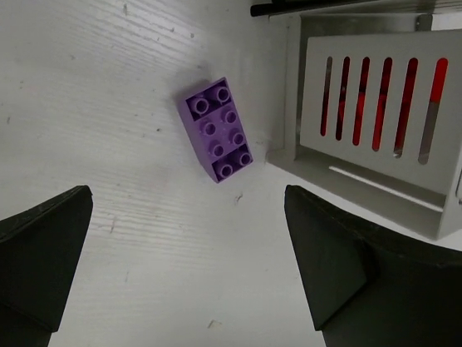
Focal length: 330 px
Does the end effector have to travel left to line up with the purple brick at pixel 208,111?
nope
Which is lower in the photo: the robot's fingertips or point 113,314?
point 113,314
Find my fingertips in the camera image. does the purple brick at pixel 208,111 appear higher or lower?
higher
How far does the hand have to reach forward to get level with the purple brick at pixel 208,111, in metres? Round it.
0.07m
